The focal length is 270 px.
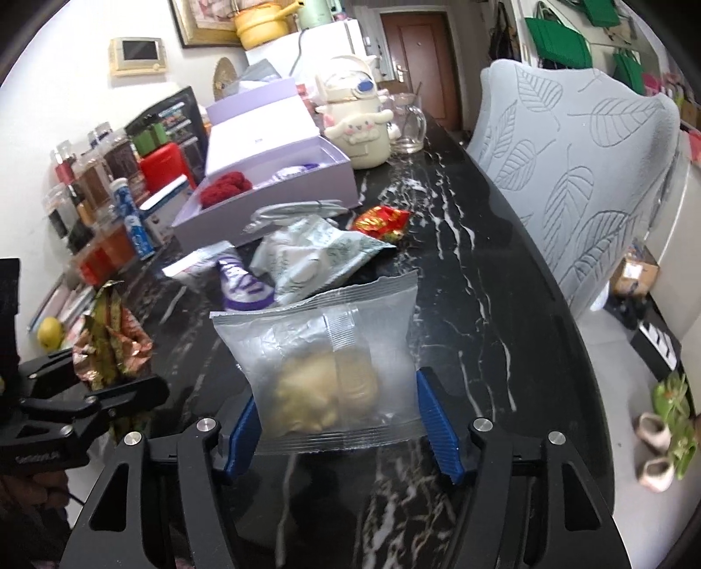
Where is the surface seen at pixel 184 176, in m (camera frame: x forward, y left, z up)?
(0.398, 0.296, 0.226)

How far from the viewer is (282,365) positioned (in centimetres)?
9.4

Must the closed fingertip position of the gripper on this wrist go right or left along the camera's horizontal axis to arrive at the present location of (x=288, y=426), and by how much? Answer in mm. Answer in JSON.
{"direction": "left", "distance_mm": 23}

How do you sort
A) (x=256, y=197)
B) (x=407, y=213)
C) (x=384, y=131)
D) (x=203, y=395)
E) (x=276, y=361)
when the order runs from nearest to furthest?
(x=276, y=361), (x=203, y=395), (x=407, y=213), (x=256, y=197), (x=384, y=131)

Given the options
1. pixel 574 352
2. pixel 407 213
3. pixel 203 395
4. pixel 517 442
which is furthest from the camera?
pixel 407 213

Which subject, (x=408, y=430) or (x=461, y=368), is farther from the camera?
(x=461, y=368)

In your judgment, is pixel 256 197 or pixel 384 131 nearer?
pixel 256 197

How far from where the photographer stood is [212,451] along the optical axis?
6.4cm

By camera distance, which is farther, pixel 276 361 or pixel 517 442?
pixel 276 361

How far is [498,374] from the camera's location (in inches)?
5.33

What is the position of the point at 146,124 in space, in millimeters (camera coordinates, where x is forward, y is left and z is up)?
(325, 376, 329)

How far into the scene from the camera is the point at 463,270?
7.84 inches

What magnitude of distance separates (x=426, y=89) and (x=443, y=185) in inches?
153.13

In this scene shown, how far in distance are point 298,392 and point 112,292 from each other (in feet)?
0.44

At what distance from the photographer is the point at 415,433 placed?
108 millimetres

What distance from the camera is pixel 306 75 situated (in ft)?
2.22

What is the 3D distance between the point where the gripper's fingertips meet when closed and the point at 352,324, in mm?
38

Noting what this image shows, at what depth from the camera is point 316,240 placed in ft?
0.60

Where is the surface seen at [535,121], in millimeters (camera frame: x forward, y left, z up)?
(288, -314, 293)

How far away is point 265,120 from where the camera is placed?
0.47 m

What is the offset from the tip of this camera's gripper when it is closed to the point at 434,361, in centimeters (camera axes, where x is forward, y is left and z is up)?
(2.3, -5.3, -0.1)

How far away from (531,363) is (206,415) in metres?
0.21

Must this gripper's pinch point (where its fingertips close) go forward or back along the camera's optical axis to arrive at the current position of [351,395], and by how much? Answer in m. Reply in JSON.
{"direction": "back", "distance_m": 0.033}

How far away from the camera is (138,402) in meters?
0.11

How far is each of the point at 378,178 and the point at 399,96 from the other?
174mm

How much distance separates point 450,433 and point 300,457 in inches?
3.56

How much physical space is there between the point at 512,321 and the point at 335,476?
0.479 ft
